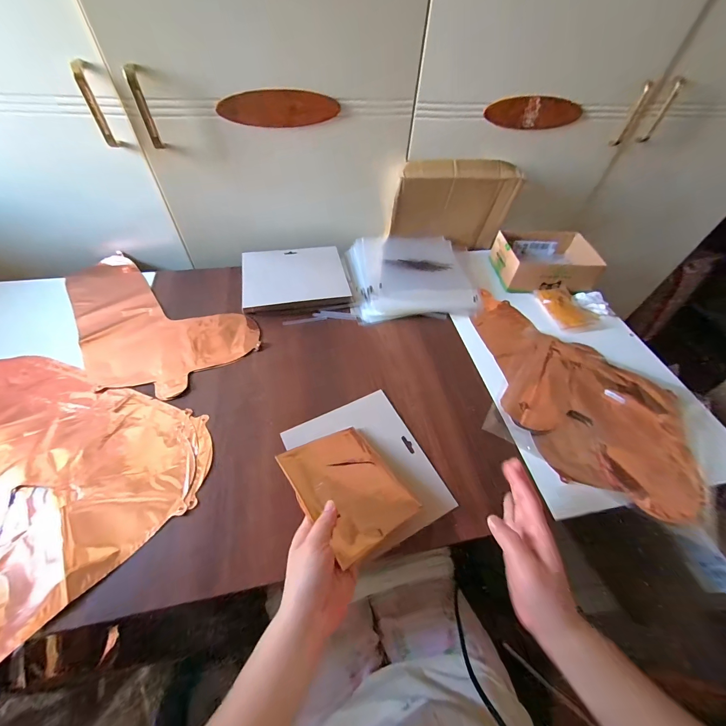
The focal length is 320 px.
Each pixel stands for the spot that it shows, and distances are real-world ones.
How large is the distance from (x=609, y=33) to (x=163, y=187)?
37.27 inches

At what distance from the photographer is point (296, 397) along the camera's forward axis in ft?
1.61

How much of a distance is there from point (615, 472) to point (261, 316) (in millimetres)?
611

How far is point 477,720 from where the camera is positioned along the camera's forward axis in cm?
35.2

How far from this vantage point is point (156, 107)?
1.605 ft

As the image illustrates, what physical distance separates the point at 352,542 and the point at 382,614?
297 millimetres

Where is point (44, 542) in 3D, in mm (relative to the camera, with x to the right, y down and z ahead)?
(-351, 198, 351)

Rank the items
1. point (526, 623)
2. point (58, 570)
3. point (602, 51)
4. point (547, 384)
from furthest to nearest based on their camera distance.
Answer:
1. point (602, 51)
2. point (547, 384)
3. point (58, 570)
4. point (526, 623)

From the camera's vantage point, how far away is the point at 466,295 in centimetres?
62.7

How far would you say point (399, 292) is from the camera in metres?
0.62

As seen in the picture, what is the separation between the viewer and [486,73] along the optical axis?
0.92 m

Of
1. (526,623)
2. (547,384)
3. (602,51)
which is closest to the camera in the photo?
(526,623)

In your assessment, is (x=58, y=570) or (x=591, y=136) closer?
(x=58, y=570)

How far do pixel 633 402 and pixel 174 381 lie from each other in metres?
0.72

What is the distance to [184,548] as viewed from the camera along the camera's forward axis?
355mm

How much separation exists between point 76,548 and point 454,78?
4.602 feet

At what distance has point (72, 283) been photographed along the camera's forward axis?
636mm

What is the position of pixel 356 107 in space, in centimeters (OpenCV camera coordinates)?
(-1.1, -46.0, 57.4)

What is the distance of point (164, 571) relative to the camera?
33.8 centimetres

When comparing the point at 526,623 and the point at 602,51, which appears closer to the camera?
the point at 526,623

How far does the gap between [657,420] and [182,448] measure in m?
0.70

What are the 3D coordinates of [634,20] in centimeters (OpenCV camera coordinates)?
(52.0, -65.6, 60.9)

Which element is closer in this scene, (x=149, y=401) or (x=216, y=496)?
(x=216, y=496)
